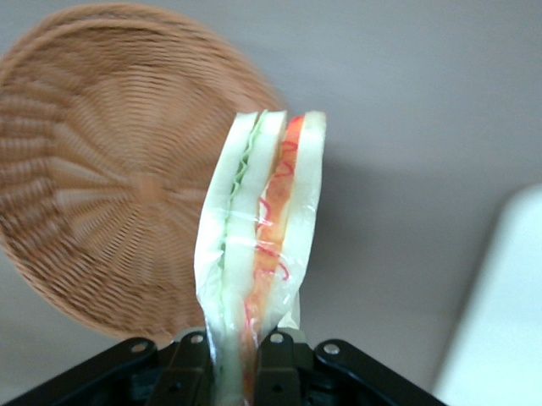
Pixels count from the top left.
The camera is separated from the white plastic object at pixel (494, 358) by 33 centimetres.
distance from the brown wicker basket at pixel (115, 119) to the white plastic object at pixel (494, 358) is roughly 44 centimetres
